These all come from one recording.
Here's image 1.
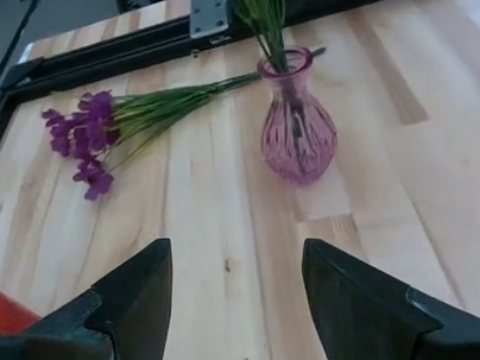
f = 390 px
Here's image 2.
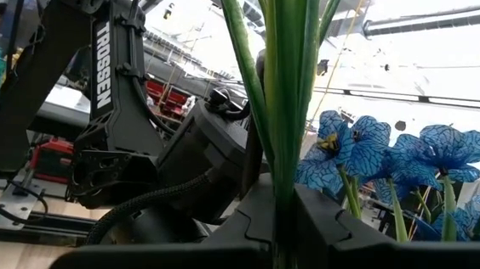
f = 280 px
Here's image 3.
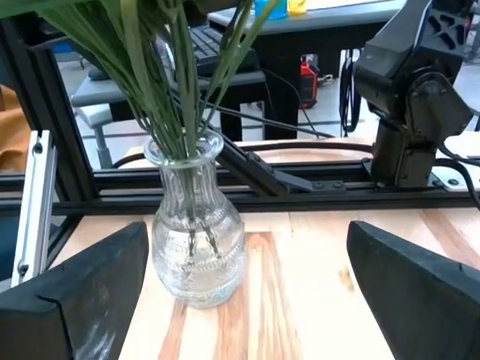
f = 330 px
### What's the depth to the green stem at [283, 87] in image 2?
82 millimeters

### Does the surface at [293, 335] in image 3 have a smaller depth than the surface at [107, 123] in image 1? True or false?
true

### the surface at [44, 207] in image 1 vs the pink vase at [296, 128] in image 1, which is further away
the surface at [44, 207] in image 1

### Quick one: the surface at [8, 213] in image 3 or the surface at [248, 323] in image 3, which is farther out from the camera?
the surface at [8, 213] in image 3

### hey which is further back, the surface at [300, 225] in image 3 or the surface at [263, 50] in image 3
the surface at [263, 50] in image 3

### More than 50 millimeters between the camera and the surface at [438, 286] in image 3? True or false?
true

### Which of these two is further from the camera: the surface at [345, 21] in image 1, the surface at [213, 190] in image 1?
the surface at [345, 21] in image 1

